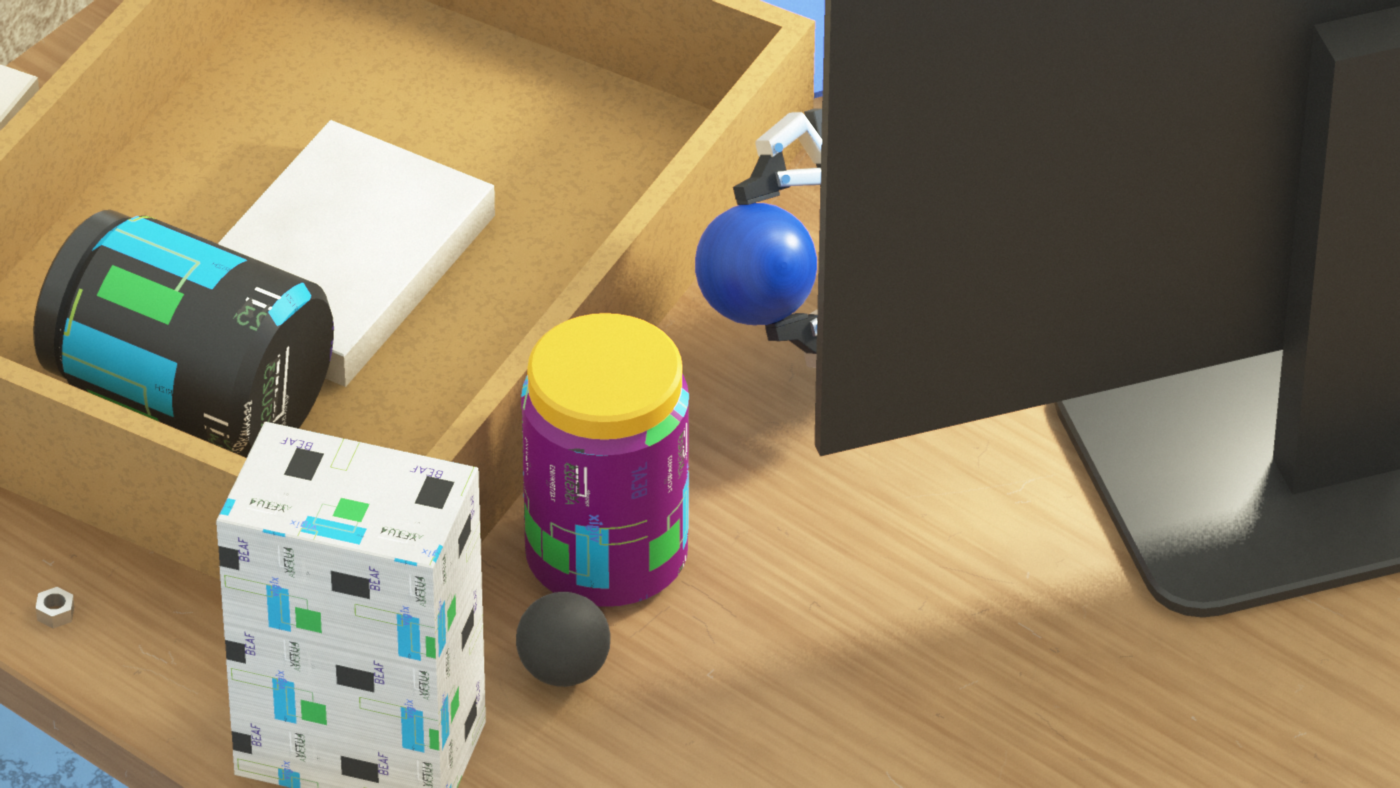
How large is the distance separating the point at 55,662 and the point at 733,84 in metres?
0.478

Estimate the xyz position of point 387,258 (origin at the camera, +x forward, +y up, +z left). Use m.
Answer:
(3.059, 0.065, 0.149)

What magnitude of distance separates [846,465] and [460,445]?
0.664ft

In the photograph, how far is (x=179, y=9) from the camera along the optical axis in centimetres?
314.5

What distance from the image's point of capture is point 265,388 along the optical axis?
2.949 m

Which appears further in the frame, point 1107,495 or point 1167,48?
point 1107,495

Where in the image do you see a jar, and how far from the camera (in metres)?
(605, 459), 2.856 metres

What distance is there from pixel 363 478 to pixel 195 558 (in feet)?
0.678

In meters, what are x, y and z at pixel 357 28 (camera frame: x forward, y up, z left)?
(3.209, 0.183, 0.172)

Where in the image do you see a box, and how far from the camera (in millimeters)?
(364, 233), 3072 millimeters

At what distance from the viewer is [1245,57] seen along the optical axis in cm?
279.9

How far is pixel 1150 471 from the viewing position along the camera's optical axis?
298.1cm

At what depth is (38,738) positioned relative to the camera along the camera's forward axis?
3757 millimetres

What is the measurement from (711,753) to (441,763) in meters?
0.131

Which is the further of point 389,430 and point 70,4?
point 70,4

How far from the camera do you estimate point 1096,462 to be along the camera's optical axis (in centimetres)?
298.5

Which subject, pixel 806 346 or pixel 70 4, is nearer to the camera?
pixel 806 346

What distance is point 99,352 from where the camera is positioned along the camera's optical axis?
116.54 inches

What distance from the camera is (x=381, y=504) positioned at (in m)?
2.748
